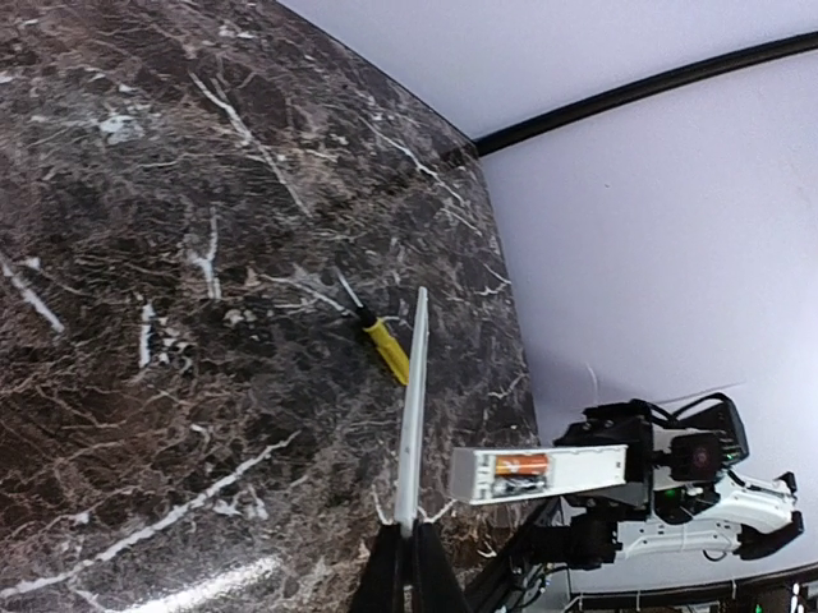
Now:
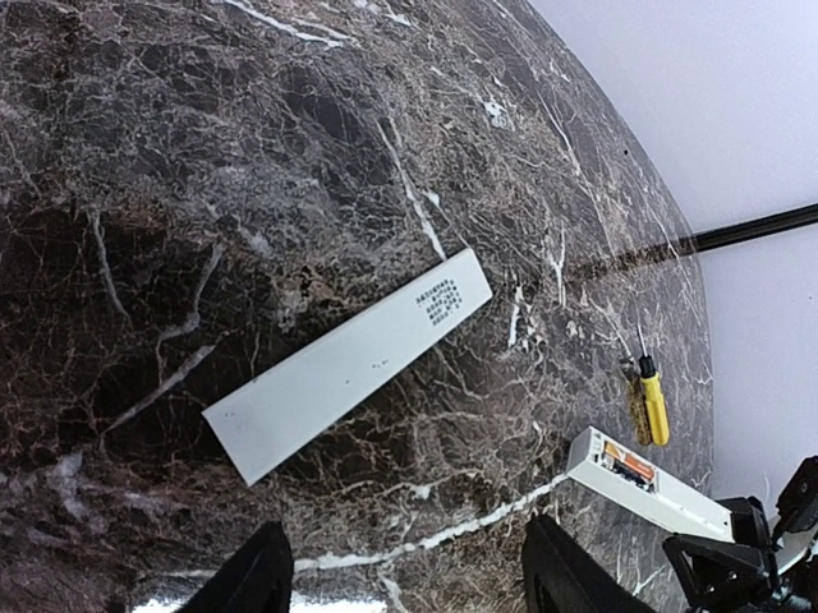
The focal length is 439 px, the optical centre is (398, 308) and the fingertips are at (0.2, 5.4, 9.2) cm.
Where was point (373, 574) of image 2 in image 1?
[65, 588]
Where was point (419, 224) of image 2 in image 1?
[20, 295]
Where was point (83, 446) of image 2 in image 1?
out of view
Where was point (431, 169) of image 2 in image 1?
[28, 234]
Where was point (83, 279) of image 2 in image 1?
out of view
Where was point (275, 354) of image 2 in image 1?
out of view
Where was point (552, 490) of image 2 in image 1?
[240, 477]
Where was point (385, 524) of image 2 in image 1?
[57, 550]
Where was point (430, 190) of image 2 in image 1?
[28, 257]
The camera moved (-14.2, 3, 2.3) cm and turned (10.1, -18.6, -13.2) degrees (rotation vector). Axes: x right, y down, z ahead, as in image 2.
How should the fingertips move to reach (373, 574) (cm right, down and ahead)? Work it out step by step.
In image 1: (65, 588)
Lens distortion: too large to triangulate
Depth by eye ≈ 15.3 cm
Right of the camera ≈ -1.0 cm
Down from the camera ≈ 10.6 cm
Offset = (right, down, depth) - fingertips = (-1.0, 10.6, 15.3) - (0.2, 5.4, 9.2) = (-1.2, 5.2, 6.1) cm
Would the fingertips close on that exact spot? no
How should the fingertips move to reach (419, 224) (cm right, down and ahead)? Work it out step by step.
In image 1: (20, 295)
Lens distortion: too large to triangulate
Depth by eye ≈ 20.5 cm
Right of the camera = (x - centre x) × depth / focal length = (419 - 398) × 20.5 / 439 = 1.0 cm
Down from the camera = (y - centre y) × depth / focal length = (224 - 308) × 20.5 / 439 = -3.9 cm
Offset = (right, down, depth) - fingertips = (1.0, -3.9, 20.5) - (0.2, 5.4, 9.2) = (0.8, -9.3, 11.3) cm
Would the fingertips close on that exact spot? no
